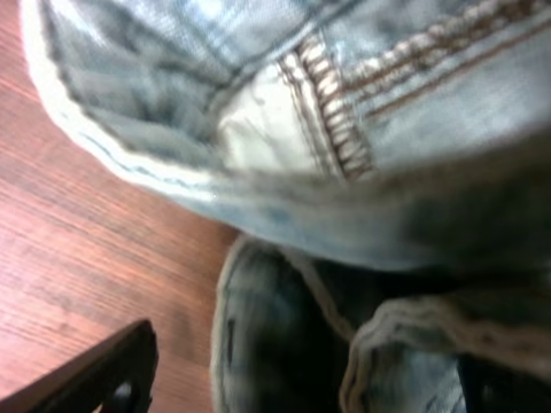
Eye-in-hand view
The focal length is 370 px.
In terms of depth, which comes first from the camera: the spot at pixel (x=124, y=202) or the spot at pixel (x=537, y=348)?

The spot at pixel (x=537, y=348).

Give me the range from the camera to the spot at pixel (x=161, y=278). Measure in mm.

120 mm.

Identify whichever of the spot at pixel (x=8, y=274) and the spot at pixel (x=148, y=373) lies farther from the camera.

The spot at pixel (x=8, y=274).

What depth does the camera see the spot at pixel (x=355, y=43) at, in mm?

100 mm.

